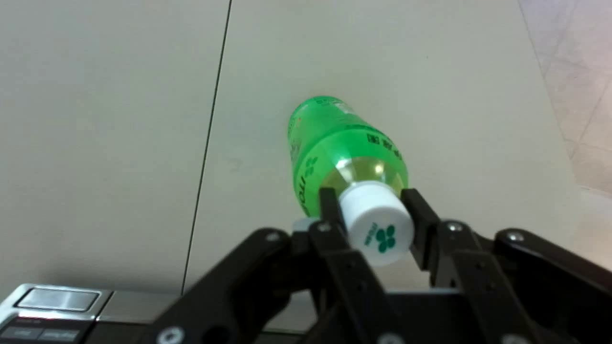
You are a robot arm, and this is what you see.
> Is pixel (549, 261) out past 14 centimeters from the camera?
no
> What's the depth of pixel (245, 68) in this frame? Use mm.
Somewhere near 338 millimeters.
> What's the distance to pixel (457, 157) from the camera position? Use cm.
39.0 centimeters.
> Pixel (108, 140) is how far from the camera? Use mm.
Looks like 350 millimeters.
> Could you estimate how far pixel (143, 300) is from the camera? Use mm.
Roughly 379 millimeters.
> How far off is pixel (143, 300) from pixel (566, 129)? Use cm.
roughly 137.6 centimeters
